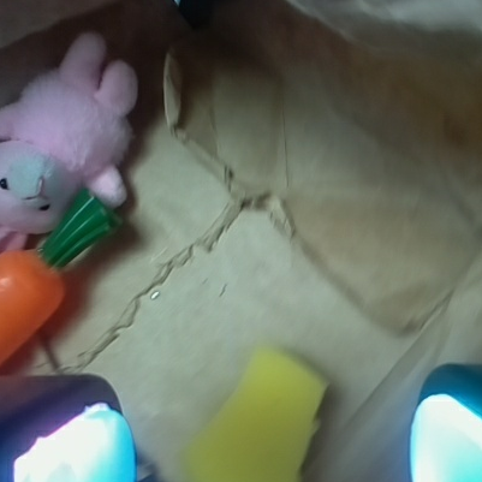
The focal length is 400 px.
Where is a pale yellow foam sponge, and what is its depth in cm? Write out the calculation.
Location: (243, 462)
Edge pixels: (201, 433), (305, 453)
Size in pixels = √((305 - 201)² + (453 - 433)²) = 106 px
Physical size ≈ 3.8 cm
Distance = focal length · physical size / size in pixels = 400 · 3.8 / 106 = 14.3 cm
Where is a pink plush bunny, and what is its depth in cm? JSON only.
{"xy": [66, 134], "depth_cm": 14.4}
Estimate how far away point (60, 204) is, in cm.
14.7
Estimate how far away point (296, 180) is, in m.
0.159
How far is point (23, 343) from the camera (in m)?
0.146
